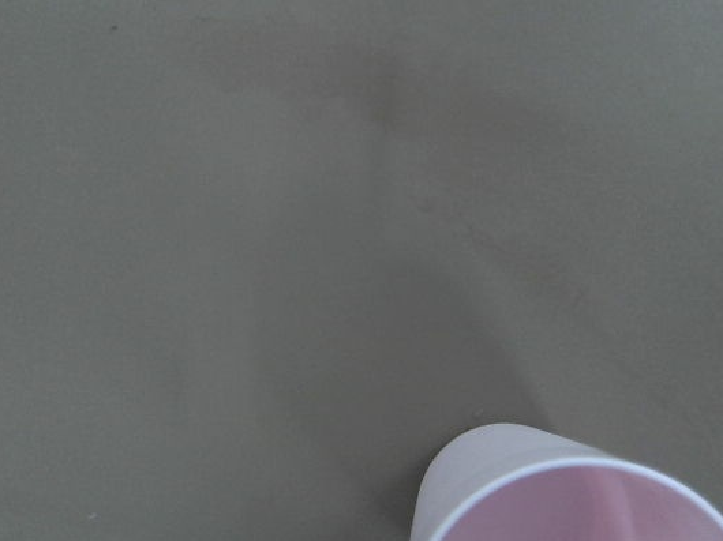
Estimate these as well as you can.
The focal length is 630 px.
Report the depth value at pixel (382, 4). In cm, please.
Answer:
21.4 centimetres.
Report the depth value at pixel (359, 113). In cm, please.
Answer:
21.3 centimetres.
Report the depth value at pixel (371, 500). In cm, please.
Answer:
21.0 centimetres.
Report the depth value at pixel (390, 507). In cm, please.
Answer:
21.0 centimetres.
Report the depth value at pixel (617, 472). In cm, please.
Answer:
20.6 centimetres.
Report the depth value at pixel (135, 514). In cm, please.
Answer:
21.1 centimetres.
